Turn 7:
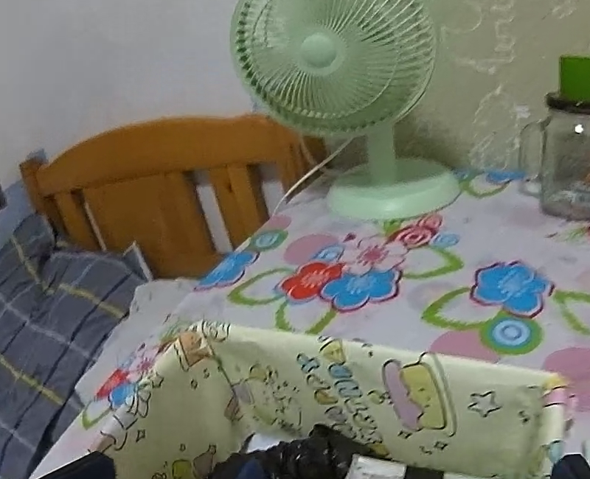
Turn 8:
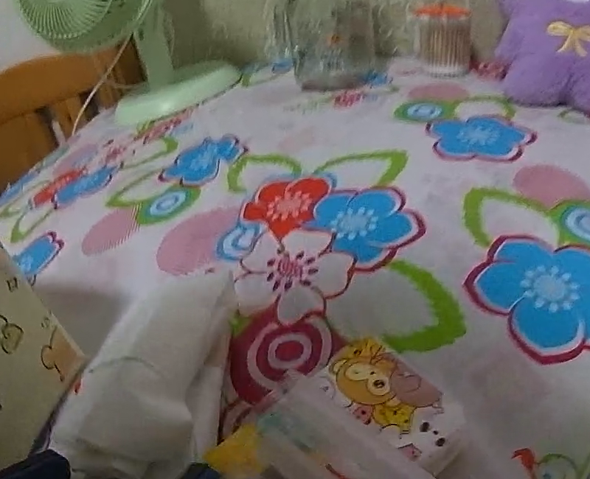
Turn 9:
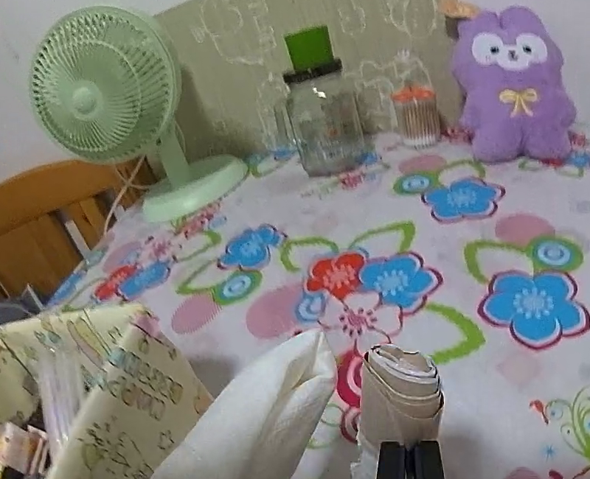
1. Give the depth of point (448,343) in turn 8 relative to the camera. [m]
0.176 m
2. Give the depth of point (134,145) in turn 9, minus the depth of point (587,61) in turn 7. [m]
0.178 m
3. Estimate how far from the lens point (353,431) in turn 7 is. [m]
0.221 m
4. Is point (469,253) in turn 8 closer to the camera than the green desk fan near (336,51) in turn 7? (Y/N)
Y
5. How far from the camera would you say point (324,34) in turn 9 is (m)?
0.505 m
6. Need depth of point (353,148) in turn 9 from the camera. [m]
0.565 m
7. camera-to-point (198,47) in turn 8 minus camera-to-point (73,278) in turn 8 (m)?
0.364 m
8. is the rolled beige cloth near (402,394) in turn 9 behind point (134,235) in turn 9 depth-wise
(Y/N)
N
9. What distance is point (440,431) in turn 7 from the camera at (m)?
0.189 m
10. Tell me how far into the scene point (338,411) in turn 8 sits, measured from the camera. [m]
0.127 m
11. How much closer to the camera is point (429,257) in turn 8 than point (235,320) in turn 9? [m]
0.160 m
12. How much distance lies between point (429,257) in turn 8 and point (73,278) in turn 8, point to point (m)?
0.229 m
